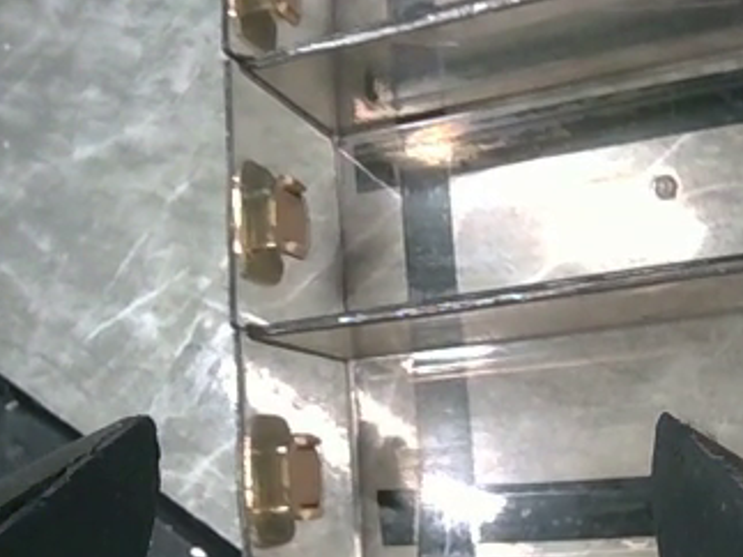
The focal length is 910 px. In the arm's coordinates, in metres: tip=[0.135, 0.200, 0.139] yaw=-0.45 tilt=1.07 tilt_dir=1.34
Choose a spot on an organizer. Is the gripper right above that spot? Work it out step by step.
Organizer: at (530, 233)
Spot straight below the gripper: (586, 458)
Gap right in the image ~ -0.016 m
Gap up in the image ~ 0.071 m
Image right, in the arm's axes = (cos(yaw), sin(yaw)) = (cos(-0.45), sin(-0.45)) = (0.900, -0.435)
Image up, in the arm's axes = (-sin(yaw), cos(yaw)) = (0.435, 0.900)
Move = gap right * image right + gap up * image up = -0.016 * (0.900, -0.435) + 0.071 * (0.435, 0.900) = (0.016, 0.071) m
Goal = tip + move = (0.135, 0.200) + (0.016, 0.071) = (0.151, 0.271) m
Distance to move = sqrt(0.016**2 + 0.071**2) = 0.073 m
Lined up (within 0.02 m)? 0.073 >= 0.02, so no
